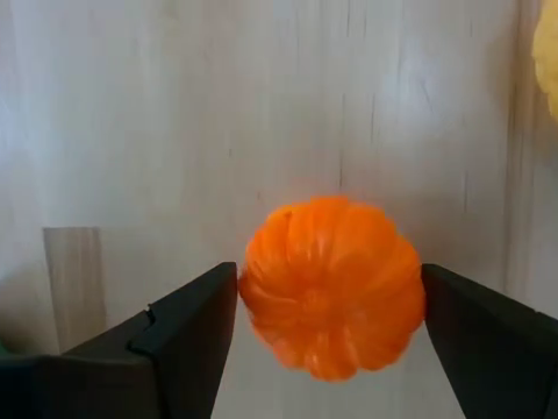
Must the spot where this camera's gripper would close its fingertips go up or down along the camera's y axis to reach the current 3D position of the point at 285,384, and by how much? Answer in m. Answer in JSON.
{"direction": "down", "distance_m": 0.044}

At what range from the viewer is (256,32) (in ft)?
0.412

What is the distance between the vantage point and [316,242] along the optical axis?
0.097 m

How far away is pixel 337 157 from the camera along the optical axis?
0.416 feet

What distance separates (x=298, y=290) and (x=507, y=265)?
0.077 m

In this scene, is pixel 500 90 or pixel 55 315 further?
pixel 55 315

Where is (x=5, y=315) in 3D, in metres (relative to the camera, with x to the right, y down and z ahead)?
(-0.109, 0.043, 0.153)

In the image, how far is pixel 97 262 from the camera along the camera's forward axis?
144 millimetres

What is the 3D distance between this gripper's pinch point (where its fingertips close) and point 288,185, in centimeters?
3.8

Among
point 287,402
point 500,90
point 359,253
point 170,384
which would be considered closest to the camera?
point 170,384

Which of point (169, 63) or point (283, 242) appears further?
point (169, 63)

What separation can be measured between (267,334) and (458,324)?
0.156 ft

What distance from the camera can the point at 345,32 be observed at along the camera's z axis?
0.122m

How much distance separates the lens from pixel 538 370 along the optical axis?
2.35 inches

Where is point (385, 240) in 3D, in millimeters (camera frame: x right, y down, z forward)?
(28, 8, 98)

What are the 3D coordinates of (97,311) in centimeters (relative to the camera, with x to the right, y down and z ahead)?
(-7.0, 3.9, 14.7)

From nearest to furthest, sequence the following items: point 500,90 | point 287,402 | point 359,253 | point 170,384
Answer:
1. point 170,384
2. point 359,253
3. point 500,90
4. point 287,402

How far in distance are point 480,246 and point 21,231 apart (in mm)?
168

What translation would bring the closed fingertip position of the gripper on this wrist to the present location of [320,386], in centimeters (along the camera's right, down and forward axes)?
(0.1, 4.5, 2.9)

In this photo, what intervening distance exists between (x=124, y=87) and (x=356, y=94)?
80 mm

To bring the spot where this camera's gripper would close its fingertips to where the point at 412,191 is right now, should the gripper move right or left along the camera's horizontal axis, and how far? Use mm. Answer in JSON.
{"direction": "right", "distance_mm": 30}

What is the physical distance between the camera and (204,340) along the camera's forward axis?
7.9 centimetres

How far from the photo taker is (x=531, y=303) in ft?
0.403

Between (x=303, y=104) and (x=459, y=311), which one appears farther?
(x=303, y=104)

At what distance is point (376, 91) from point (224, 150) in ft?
0.179

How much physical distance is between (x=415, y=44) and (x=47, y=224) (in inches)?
5.75

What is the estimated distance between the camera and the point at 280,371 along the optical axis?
13.9cm
